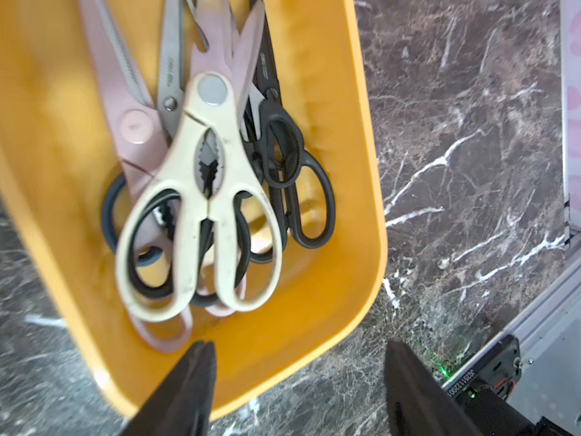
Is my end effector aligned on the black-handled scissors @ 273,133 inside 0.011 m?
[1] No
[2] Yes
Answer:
[1] No
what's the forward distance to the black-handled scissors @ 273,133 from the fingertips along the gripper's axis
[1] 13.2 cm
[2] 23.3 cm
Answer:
[1] 13.2 cm
